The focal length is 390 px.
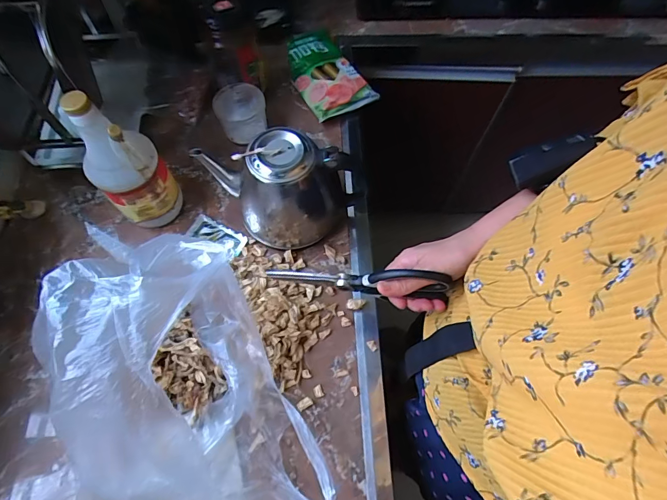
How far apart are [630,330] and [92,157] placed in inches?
21.34

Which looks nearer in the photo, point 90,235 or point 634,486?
point 634,486

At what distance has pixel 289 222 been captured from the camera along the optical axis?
1.840ft

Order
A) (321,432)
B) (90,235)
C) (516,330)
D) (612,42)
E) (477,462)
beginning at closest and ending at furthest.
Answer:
(516,330)
(477,462)
(321,432)
(90,235)
(612,42)

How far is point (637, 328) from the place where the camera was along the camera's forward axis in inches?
7.48

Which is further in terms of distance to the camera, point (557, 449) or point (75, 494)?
point (75, 494)

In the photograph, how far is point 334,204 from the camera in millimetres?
570

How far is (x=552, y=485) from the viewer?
20.9cm

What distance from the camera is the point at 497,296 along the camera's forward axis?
313mm

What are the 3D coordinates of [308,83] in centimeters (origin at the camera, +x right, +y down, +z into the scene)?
(-4.4, -29.1, 68.0)

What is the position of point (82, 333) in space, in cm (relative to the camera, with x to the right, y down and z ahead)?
(-20.7, 6.9, 32.1)

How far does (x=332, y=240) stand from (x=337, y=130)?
0.731 feet

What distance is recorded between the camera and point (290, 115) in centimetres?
68.8

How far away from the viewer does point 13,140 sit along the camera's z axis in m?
0.53

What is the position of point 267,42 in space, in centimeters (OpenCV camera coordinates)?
(-12.6, -39.4, 74.0)

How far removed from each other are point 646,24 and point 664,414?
3.168 ft

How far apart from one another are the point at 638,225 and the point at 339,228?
16.16 inches

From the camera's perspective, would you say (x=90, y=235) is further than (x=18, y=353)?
Yes

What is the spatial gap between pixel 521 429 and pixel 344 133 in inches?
21.00

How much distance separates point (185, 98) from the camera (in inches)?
26.10

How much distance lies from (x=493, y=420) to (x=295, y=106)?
1.948 feet

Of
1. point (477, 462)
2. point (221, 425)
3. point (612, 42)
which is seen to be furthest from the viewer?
point (612, 42)

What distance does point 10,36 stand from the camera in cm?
60.9
